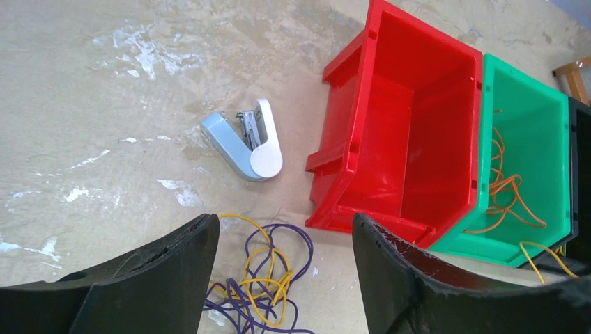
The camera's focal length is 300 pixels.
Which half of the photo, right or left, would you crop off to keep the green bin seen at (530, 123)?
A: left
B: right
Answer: A
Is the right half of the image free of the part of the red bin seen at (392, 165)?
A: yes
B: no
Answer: B
